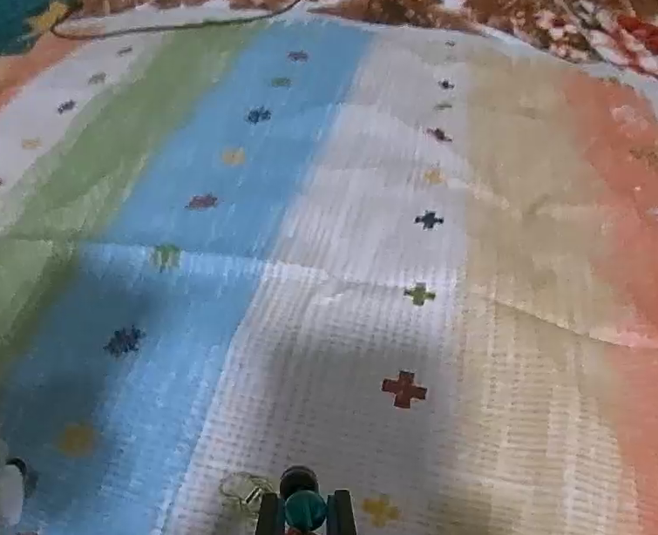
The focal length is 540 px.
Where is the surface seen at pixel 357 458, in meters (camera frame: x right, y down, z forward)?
(0.012, 0.079, 0.214)

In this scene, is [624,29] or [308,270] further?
[624,29]

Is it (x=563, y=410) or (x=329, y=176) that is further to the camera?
(x=329, y=176)

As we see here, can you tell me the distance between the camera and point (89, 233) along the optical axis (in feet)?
1.051

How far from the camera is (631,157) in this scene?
0.408 meters

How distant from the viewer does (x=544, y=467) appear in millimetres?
210

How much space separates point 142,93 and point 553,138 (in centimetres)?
35.7

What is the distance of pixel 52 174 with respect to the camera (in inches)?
14.55

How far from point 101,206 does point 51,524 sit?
217 millimetres

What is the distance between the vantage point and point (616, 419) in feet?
0.744

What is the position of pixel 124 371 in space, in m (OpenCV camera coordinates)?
(-0.101, 0.048, 0.246)

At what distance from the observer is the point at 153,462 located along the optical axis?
8.37 inches

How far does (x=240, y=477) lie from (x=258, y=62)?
40.7 centimetres

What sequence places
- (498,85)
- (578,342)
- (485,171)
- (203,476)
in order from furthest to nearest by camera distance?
(498,85), (485,171), (578,342), (203,476)

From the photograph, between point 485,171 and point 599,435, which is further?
point 485,171

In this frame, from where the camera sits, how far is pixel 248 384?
0.788 feet

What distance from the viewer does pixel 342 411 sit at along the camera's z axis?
0.755ft

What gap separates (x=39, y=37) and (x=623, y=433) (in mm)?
773

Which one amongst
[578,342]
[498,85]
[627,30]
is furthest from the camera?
[627,30]

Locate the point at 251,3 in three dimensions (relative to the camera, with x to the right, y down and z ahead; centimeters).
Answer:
(-9.4, -34.8, 63.1)

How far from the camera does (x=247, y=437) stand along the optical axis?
221mm

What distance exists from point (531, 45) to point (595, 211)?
32.3 centimetres

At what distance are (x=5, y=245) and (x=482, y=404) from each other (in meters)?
0.309
